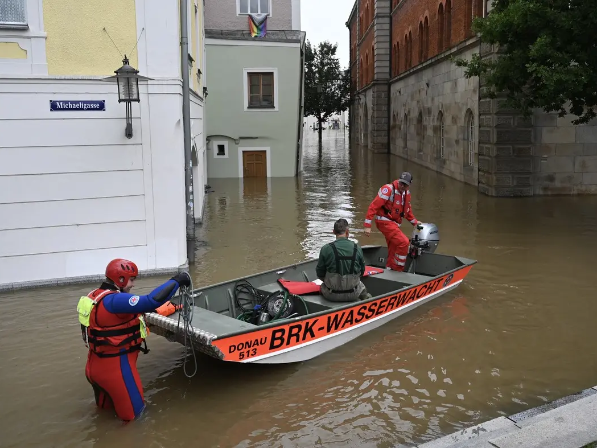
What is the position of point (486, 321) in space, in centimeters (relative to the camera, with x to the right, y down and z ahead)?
(257, 133, 895)

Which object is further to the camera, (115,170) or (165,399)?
(115,170)

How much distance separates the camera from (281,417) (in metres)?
6.29

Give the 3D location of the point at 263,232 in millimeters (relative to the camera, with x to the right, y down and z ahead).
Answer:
(-848, 205, 15754)

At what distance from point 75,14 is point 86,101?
1340 mm

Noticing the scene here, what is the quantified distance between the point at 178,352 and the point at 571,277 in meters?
6.86

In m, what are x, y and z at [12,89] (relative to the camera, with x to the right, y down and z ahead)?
(-4.35, -2.04, 9.97)

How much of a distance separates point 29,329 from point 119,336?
3501 mm

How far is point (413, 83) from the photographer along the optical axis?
34.3 meters

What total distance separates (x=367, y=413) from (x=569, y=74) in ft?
30.9

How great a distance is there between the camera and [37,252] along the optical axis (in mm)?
10434

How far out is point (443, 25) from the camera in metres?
27.5

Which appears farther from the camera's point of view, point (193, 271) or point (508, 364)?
point (193, 271)

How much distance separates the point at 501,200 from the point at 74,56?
13.8 m

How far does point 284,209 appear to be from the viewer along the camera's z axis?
1936 cm

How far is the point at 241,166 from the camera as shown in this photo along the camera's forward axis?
2857 cm

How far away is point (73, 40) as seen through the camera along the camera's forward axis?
1019cm

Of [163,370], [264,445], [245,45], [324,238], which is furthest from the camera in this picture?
[245,45]

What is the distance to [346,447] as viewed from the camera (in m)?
5.70

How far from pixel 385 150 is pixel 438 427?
40.0 m

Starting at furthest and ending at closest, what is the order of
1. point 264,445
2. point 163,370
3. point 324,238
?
point 324,238
point 163,370
point 264,445

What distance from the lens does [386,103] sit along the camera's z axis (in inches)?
1708

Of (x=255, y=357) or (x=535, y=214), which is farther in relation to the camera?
(x=535, y=214)
